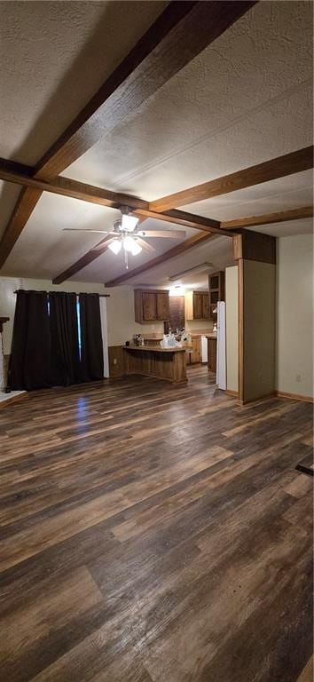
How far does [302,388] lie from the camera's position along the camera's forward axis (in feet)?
15.3

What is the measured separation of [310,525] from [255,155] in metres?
2.74

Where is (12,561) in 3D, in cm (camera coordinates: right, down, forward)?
(-87, 133, 176)

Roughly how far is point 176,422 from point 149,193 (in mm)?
2809

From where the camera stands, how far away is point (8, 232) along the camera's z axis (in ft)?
12.0

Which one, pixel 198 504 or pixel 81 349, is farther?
pixel 81 349

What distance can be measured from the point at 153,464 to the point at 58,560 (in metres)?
1.21

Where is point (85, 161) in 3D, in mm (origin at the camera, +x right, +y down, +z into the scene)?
(-603, -1517, 2461)

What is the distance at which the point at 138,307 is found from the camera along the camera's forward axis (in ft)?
24.7

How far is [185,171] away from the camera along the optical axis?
8.48ft

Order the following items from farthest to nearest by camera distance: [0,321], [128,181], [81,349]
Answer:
[81,349] → [0,321] → [128,181]

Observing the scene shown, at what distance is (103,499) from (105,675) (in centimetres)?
117

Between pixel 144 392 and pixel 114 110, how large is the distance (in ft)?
14.9

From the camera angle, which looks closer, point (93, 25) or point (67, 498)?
point (93, 25)

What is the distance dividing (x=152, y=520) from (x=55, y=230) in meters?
3.54

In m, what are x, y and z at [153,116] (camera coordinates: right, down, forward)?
(-0.02, -1.41, 1.83)

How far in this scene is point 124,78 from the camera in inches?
57.4

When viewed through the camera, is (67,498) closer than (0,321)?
Yes

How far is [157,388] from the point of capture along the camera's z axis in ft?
19.1

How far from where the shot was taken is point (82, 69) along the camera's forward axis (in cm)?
150

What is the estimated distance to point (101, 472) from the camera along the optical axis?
272 cm

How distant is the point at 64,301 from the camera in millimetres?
6324

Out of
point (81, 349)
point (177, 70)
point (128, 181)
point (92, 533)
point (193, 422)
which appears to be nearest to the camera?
point (177, 70)
